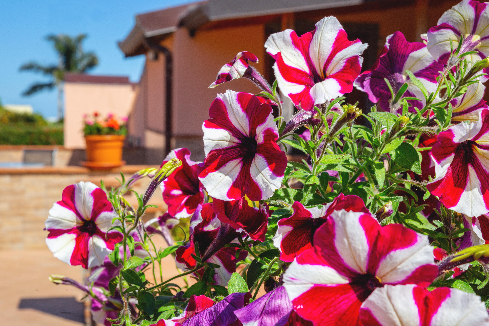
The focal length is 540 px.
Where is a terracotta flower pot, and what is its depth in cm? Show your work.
Pixel: (104, 151)
Endpoints: (81, 162), (123, 144)
Size in the image = √((123 − 81)² + (162 − 144)²) = 46 px
Physical size ≈ 38.0 cm
Depth = focal length × physical size / size in the image = 540 × 38.0 / 46 = 446.1 cm
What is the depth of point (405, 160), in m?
1.615
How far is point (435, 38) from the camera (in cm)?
165.4
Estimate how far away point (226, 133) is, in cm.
160.4
